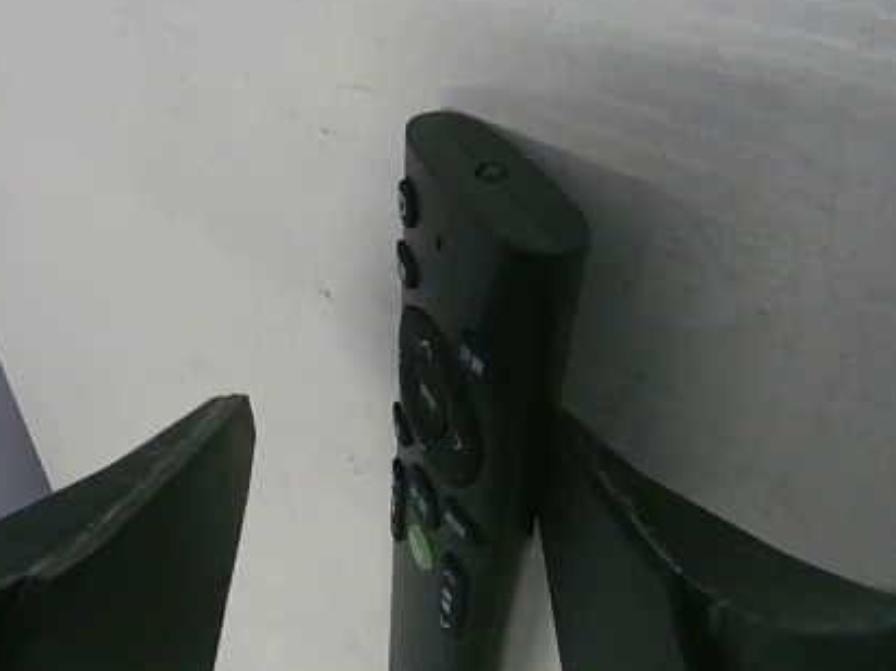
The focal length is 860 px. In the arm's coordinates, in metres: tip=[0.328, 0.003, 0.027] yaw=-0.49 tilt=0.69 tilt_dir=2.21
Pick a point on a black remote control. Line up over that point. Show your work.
Black remote control: at (493, 248)
Spot straight below the gripper: (393, 419)
Error right in the image ≈ 0.023 m
Error up in the image ≈ 0.046 m
Image right, in the arm's axes = (cos(yaw), sin(yaw)) = (cos(-0.49), sin(-0.49)) = (0.882, -0.471)
Image up, in the arm's axes = (-sin(yaw), cos(yaw)) = (0.471, 0.882)
Move = error right × image right + error up × image up = 0.023 × (0.882, -0.471) + 0.046 × (0.471, 0.882) = (0.042, 0.030) m
Target = tip + move = (0.328, 0.003) + (0.042, 0.030) = (0.370, 0.033) m
Distance to move = √(0.042² + 0.030²) = 0.052 m
Lined up to begin with (within 0.02 m)? 0.052 ≥ 0.02, so no
